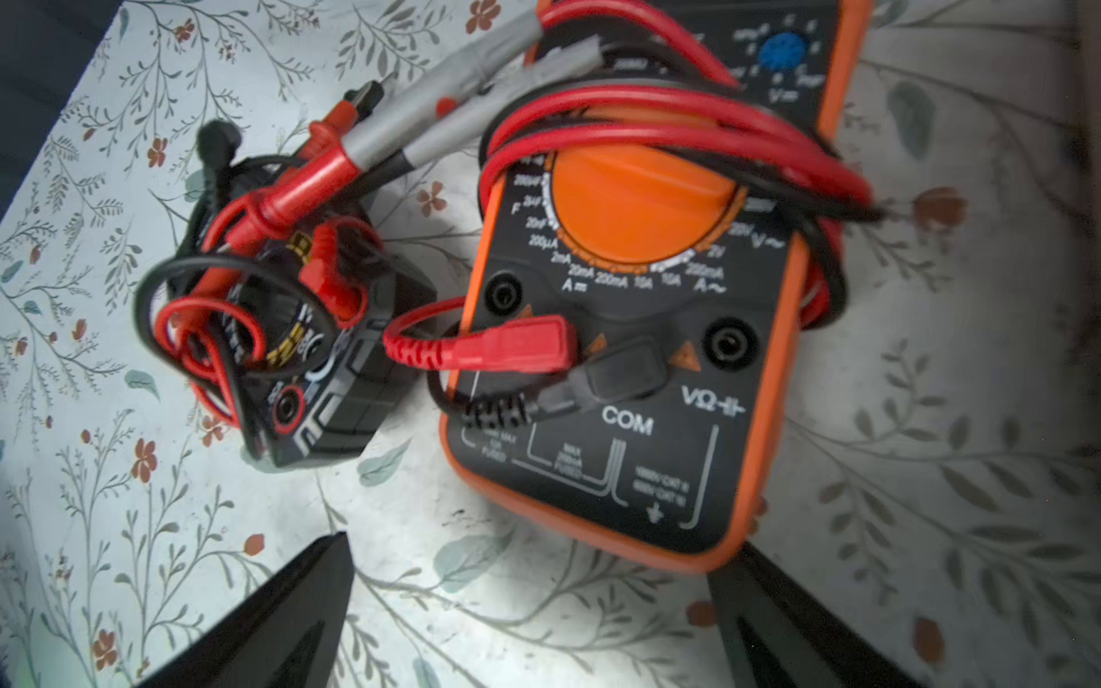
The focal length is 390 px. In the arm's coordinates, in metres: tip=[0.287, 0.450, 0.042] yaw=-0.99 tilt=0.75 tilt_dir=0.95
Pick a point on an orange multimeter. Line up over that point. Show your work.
Orange multimeter: pixel (628, 242)
Where the gripper would land: (569, 530)
Gap right in the image: about 0.026 m
Gap up in the image: about 0.069 m
Image right, in the arm's axes = (cos(yaw), sin(yaw)) = (cos(-0.99), sin(-0.99)) = (0.549, -0.836)
Image up, in the arm's axes = (-sin(yaw), cos(yaw)) = (0.836, 0.549)
Move = gap right * image right + gap up * image up = 0.026 * (0.549, -0.836) + 0.069 * (0.836, 0.549) = (0.072, 0.016) m
New position = tip + move = (0.287, 0.450) + (0.072, 0.016) = (0.359, 0.466) m
Length of the move = sqrt(0.072^2 + 0.016^2) = 0.074 m
Already lined up (within 0.02 m)? 0.074 >= 0.02, so no
